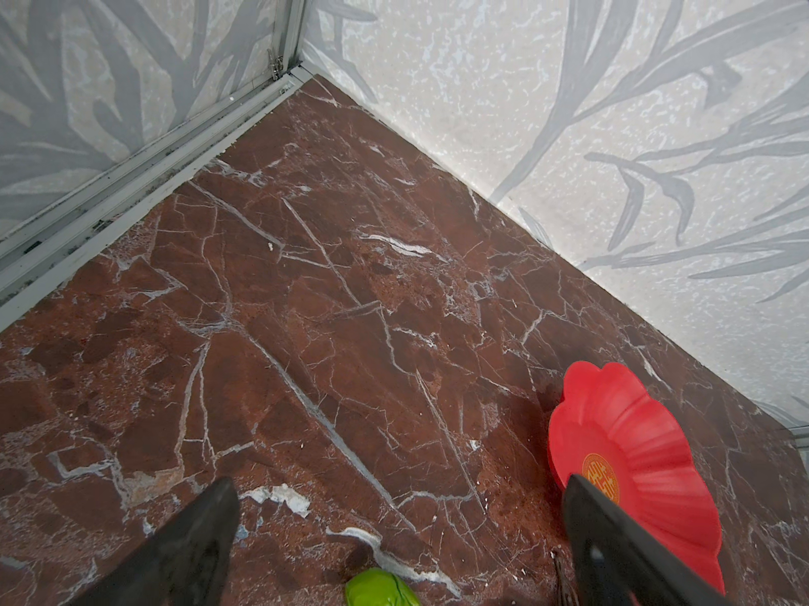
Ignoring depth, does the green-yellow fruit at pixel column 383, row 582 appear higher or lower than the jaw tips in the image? Lower
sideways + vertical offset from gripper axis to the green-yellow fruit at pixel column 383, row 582 Left 10 millimeters / down 183 millimeters
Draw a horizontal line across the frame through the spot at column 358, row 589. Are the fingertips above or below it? Above
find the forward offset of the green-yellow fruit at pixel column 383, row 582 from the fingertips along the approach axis 69 millimeters
